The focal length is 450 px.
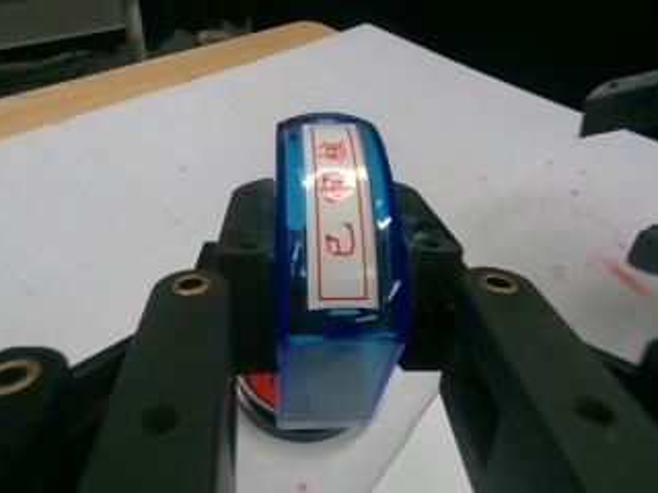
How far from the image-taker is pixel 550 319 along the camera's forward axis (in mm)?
71

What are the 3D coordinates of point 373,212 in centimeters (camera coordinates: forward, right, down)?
(9.2, 0.9, -0.7)

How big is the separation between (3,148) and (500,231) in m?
0.35

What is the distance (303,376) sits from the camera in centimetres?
9.2

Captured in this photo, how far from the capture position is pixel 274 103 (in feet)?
1.30

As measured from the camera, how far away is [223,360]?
0.06 m

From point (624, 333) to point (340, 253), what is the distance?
0.25 metres

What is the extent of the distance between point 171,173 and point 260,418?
19.1 centimetres

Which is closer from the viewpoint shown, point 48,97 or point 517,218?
point 517,218

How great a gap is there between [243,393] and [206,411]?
14.7cm

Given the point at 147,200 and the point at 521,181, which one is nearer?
the point at 147,200

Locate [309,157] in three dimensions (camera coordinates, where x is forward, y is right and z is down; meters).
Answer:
(0.098, -0.004, -0.020)

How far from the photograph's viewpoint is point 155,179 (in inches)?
11.77

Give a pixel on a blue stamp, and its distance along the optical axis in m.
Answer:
[338,268], 0.086 m

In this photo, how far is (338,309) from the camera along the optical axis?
0.09 m

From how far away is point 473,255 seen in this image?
0.29 metres

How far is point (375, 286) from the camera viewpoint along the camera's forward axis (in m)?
0.09

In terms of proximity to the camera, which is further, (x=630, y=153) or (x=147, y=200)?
(x=630, y=153)
